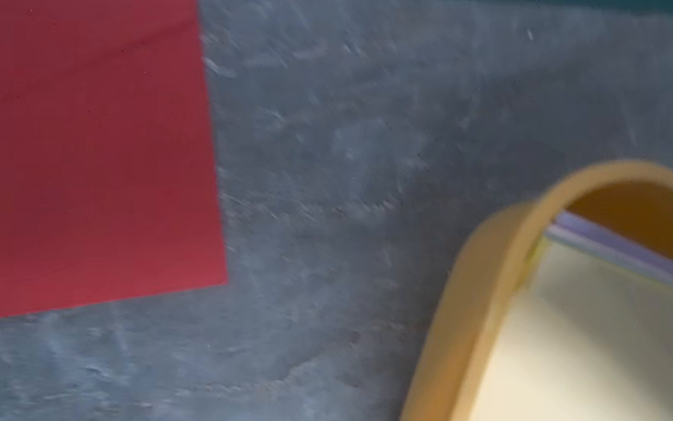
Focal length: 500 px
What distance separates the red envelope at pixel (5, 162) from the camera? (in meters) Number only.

0.179

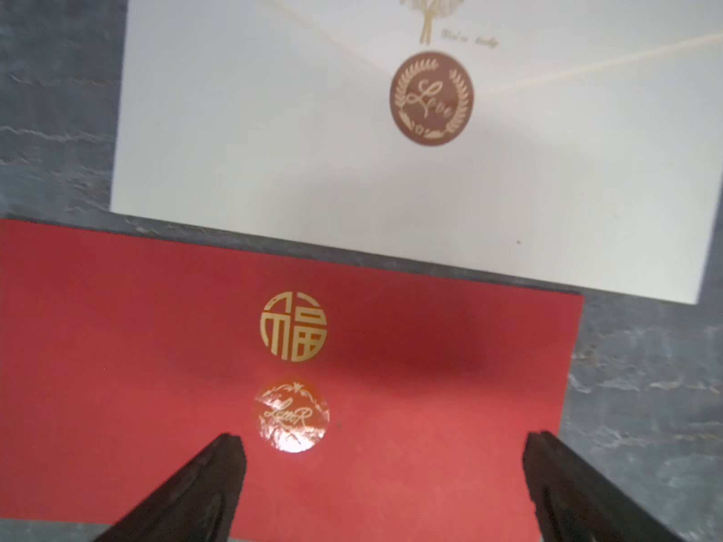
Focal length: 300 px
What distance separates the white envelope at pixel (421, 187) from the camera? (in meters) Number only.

0.111

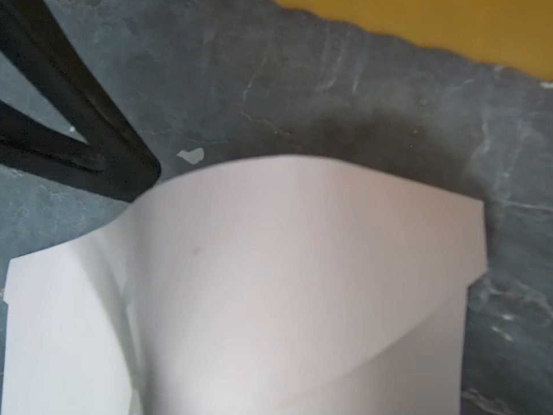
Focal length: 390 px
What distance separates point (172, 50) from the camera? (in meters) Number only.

0.157

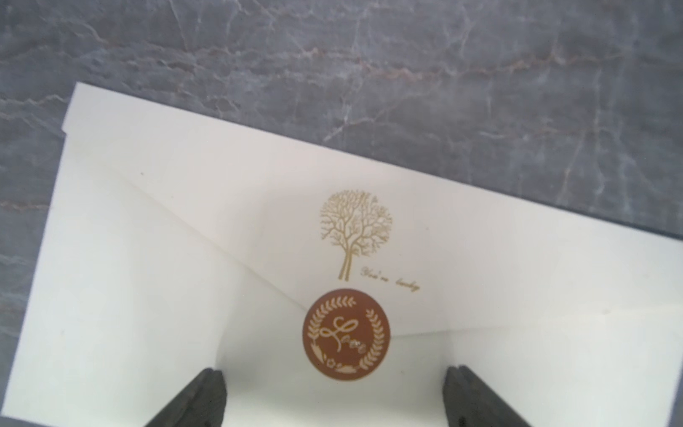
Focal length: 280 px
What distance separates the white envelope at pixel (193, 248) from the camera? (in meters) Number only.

0.094

